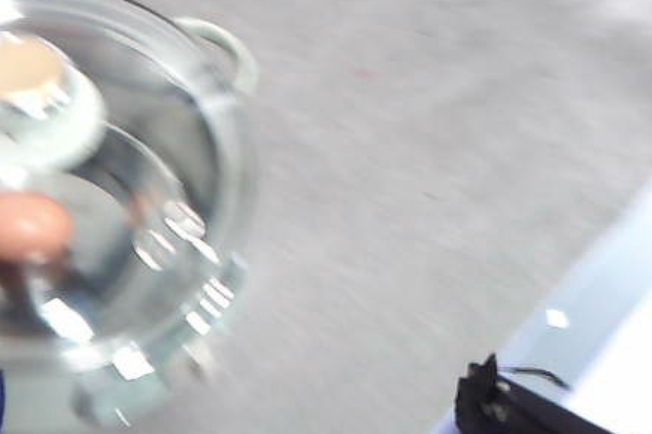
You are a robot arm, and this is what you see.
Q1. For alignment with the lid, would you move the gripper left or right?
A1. The side of the gripper that the lid is on is the left.

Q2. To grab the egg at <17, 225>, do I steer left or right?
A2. The lateral correction needed for the egg at <17, 225> is to the left.

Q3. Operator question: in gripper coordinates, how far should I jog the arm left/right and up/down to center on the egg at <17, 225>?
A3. In the gripper frame, pointing the fingers straight at the egg at <17, 225> calls for a shift of 10.5 cm left and 3.1 cm down.

